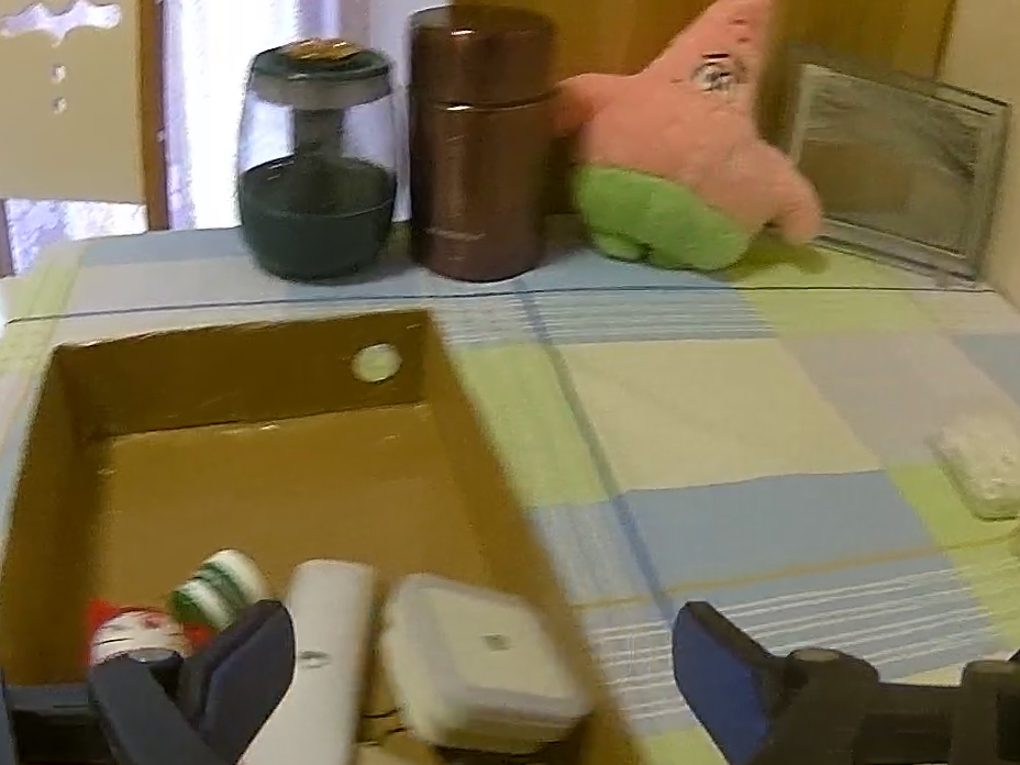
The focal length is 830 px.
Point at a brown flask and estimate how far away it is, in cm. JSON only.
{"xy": [481, 62], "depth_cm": 52.3}
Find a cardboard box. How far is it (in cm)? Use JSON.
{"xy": [169, 448], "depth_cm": 43.1}
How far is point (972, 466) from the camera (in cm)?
43.3
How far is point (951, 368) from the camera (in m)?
0.55
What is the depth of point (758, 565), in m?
0.40
